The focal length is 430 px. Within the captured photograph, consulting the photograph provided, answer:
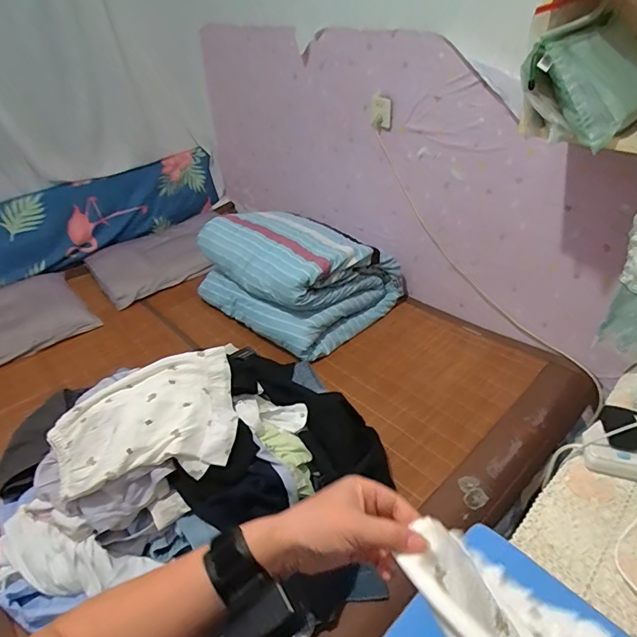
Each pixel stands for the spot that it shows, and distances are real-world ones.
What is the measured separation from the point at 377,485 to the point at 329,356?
112.8cm

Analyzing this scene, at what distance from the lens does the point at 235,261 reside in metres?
1.58

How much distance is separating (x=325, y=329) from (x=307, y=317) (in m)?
0.08

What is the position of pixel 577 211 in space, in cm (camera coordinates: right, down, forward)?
(69.2, -28.5, 115.4)

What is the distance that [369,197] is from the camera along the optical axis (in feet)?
5.76

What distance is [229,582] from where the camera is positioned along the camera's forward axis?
0.33m

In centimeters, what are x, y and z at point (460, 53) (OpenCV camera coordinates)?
(39.3, -73.3, 119.8)

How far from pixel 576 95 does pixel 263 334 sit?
1.13 metres

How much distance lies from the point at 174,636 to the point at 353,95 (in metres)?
1.63

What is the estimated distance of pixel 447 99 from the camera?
1.28 meters

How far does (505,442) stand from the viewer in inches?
44.44

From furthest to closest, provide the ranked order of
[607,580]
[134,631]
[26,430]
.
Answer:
[26,430] > [607,580] > [134,631]

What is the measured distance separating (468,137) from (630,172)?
1.451 ft

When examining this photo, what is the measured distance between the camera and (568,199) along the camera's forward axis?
1.15m

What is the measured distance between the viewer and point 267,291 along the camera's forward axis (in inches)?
58.03

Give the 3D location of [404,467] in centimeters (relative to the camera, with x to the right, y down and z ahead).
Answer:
(22.7, 39.1, 113.6)

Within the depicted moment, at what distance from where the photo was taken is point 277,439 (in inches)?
39.63

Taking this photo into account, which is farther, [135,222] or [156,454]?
[135,222]

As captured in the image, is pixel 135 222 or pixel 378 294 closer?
pixel 378 294

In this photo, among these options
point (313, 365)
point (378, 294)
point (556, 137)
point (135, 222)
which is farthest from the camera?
point (135, 222)

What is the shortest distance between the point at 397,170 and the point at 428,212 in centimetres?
20.3

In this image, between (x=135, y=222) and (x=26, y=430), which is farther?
(x=135, y=222)

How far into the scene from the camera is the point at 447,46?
1.23 m
